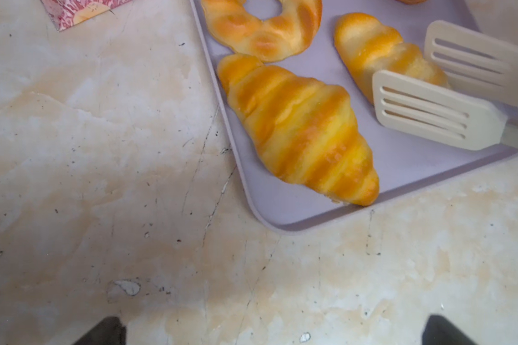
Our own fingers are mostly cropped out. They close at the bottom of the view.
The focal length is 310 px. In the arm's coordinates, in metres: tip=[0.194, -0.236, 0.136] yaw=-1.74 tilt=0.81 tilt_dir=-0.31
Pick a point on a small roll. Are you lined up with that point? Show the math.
Small roll: pixel (383, 56)
Spot straight below the gripper: (241, 301)
Offset right in the image ≈ 0.109 m
Offset up in the image ≈ 0.176 m
Image right, in the arm's axes = (cos(yaw), sin(yaw)) = (cos(-1.74), sin(-1.74)) = (-0.168, -0.986)
Image up, in the arm's axes = (-sin(yaw), cos(yaw)) = (0.986, -0.168)
Move = offset right × image right + offset up × image up = 0.109 × (-0.168, -0.986) + 0.176 × (0.986, -0.168) = (0.155, -0.137) m
Target = tip + move = (0.194, -0.236) + (0.155, -0.137) = (0.349, -0.373) m
Length of the move = √(0.155² + (-0.137)²) = 0.207 m
Lined up (within 0.02 m)? 0.207 ≥ 0.02, so no
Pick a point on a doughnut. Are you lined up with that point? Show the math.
Doughnut: pixel (283, 38)
Spot straight below the gripper: (241, 301)
Offset right in the image ≈ 0.027 m
Offset up in the image ≈ 0.186 m
Image right, in the arm's axes = (cos(yaw), sin(yaw)) = (cos(-1.74), sin(-1.74)) = (-0.168, -0.986)
Image up, in the arm's axes = (-sin(yaw), cos(yaw)) = (0.986, -0.168)
Move = offset right × image right + offset up × image up = 0.027 × (-0.168, -0.986) + 0.186 × (0.986, -0.168) = (0.179, -0.058) m
Target = tip + move = (0.194, -0.236) + (0.179, -0.058) = (0.373, -0.294) m
Length of the move = √(0.179² + (-0.058)²) = 0.188 m
Lined up (within 0.02 m)? 0.188 ≥ 0.02, so no
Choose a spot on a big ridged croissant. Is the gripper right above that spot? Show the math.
Big ridged croissant: pixel (297, 128)
Spot straight below the gripper: (241, 301)
Offset right in the image ≈ 0.031 m
Offset up in the image ≈ 0.104 m
Image right, in the arm's axes = (cos(yaw), sin(yaw)) = (cos(-1.74), sin(-1.74)) = (-0.168, -0.986)
Image up, in the arm's axes = (-sin(yaw), cos(yaw)) = (0.986, -0.168)
Move = offset right × image right + offset up × image up = 0.031 × (-0.168, -0.986) + 0.104 × (0.986, -0.168) = (0.097, -0.048) m
Target = tip + move = (0.194, -0.236) + (0.097, -0.048) = (0.291, -0.284) m
Length of the move = √(0.097² + (-0.048)²) = 0.108 m
Lined up (within 0.02 m)? 0.108 ≥ 0.02, so no
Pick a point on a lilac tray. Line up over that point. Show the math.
Lilac tray: pixel (420, 169)
Spot straight below the gripper: (241, 301)
Offset right in the image ≈ 0.150 m
Offset up in the image ≈ 0.096 m
Image right, in the arm's axes = (cos(yaw), sin(yaw)) = (cos(-1.74), sin(-1.74)) = (-0.168, -0.986)
Image up, in the arm's axes = (-sin(yaw), cos(yaw)) = (0.986, -0.168)
Move = offset right × image right + offset up × image up = 0.150 × (-0.168, -0.986) + 0.096 × (0.986, -0.168) = (0.069, -0.164) m
Target = tip + move = (0.194, -0.236) + (0.069, -0.164) = (0.263, -0.400) m
Length of the move = √(0.069² + (-0.164)²) = 0.178 m
Already lined up (within 0.02 m)? 0.178 ≥ 0.02, so no
